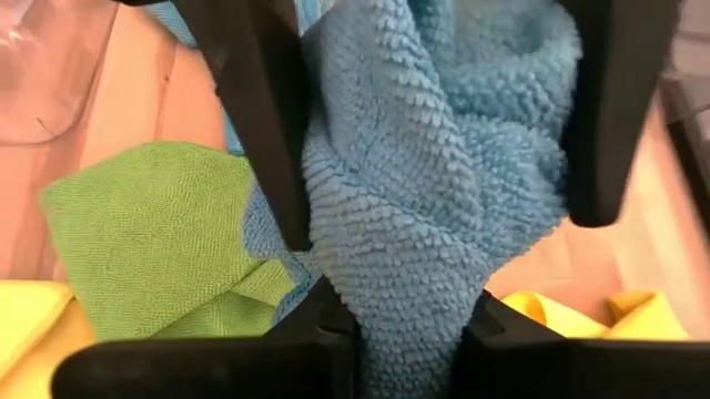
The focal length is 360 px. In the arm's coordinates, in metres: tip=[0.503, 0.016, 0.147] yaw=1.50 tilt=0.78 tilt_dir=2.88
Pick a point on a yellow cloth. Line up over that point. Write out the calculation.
Yellow cloth: at (647, 321)
Going straight down, the gripper lands at: (392, 261)
Offset right in the image ~ 0.230 m
Offset up in the image ~ -0.004 m
Image right, in the arm's axes = (cos(yaw), sin(yaw)) = (cos(1.50), sin(1.50)) = (0.071, 0.997)
Image up, in the arm's axes = (-sin(yaw), cos(yaw)) = (-0.997, 0.071)
Move = offset right * image right + offset up * image up = 0.230 * (0.071, 0.997) + (-0.004) * (-0.997, 0.071) = (0.020, 0.229) m
New position = tip + move = (0.503, 0.016) + (0.020, 0.229) = (0.523, 0.245) m
Length of the move = sqrt(0.020**2 + 0.229**2) = 0.230 m
Lined up already (within 0.02 m)? 0.230 >= 0.02, so no
